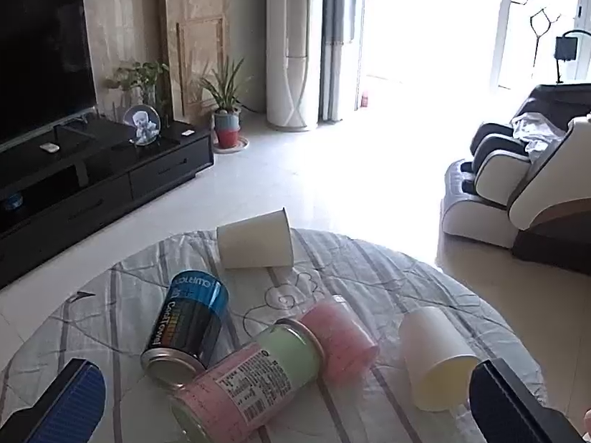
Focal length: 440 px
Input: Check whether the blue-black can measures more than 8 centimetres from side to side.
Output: No
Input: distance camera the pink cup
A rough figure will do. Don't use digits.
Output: Thirty-nine centimetres
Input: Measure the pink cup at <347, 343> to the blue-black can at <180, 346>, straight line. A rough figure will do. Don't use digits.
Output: Fifteen centimetres
